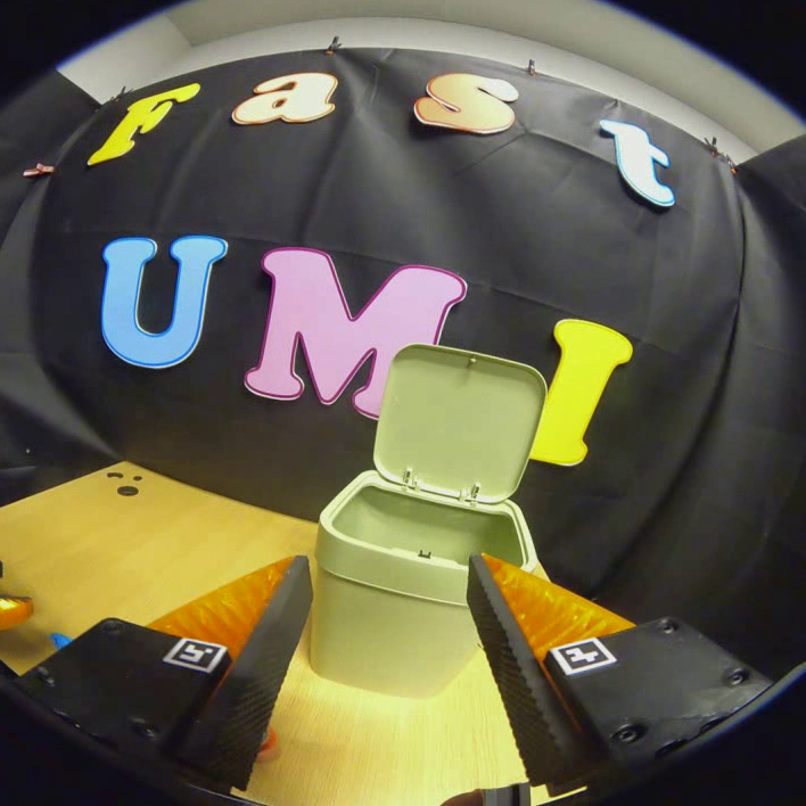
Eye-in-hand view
Give the 3D coordinates of the lid relative to the camera origin, in centimetres, with the axis convention x right, y down, z forward.
(8.4, -1.3, 42.2)
